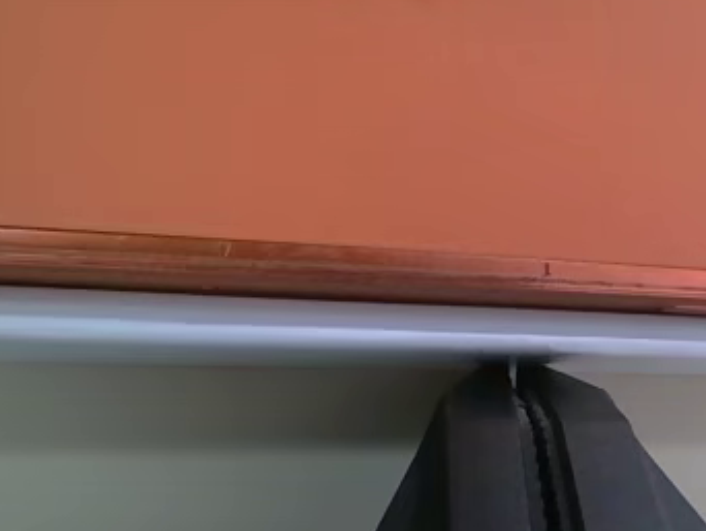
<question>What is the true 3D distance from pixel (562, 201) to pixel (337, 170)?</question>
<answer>Just about 2.5 centimeters.</answer>
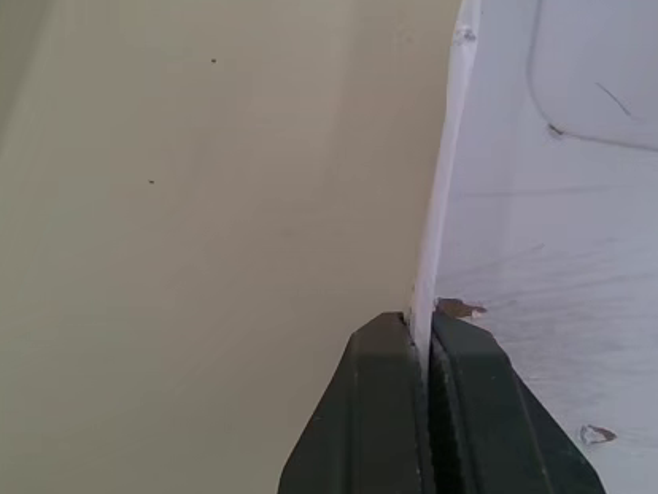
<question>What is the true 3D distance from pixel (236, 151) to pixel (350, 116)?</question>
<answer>Just about 2.2 centimeters.</answer>
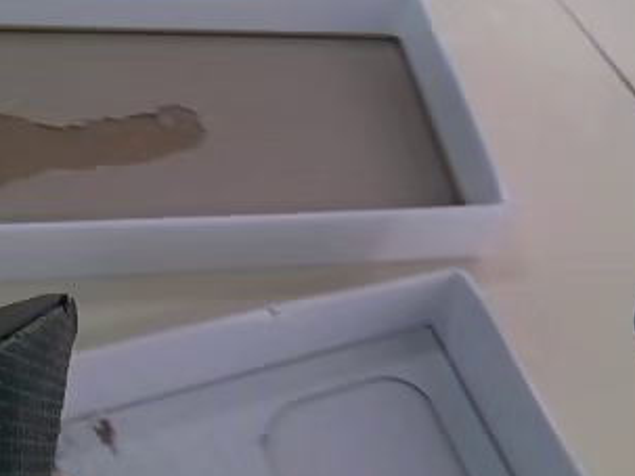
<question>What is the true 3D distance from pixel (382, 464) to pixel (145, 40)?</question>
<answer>Just about 15.2 centimeters.</answer>
